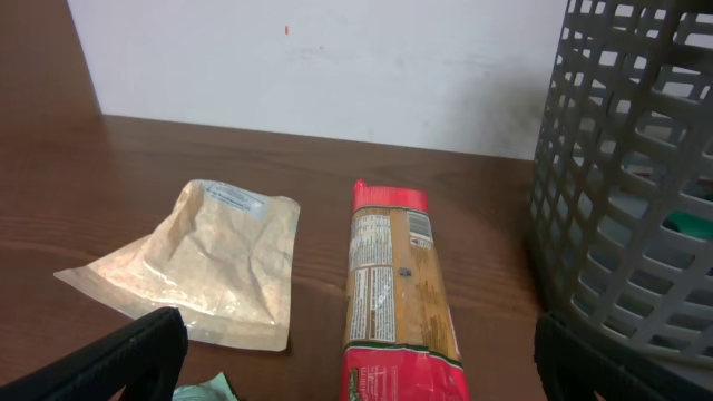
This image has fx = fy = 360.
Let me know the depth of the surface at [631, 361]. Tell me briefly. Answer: 64 millimeters.
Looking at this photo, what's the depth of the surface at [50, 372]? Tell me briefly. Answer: The camera is 62 millimeters from the surface at [50, 372].
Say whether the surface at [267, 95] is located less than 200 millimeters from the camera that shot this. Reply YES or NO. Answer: NO
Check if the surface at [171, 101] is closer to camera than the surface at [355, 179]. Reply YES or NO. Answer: NO
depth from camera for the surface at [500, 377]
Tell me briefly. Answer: Somewhere near 267 millimeters.
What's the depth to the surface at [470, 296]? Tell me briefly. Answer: Roughly 334 millimeters from the viewpoint.
